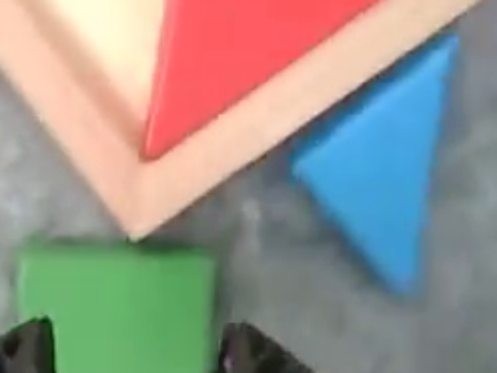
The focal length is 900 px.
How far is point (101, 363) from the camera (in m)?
0.166
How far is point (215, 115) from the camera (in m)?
0.156
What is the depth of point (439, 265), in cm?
17.6
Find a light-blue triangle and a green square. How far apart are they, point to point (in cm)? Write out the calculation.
Light-blue triangle: pixel (383, 173), depth ≈ 16.1 cm
Green square: pixel (117, 303), depth ≈ 16.4 cm
Offset across the image ≈ 5.3 cm
Depth offset = 16.4 - 16.1 = 0.3 cm
Total distance = √(offset across the image² + depth offset²) = √(5.3² + 0.3²) = 5.3 cm
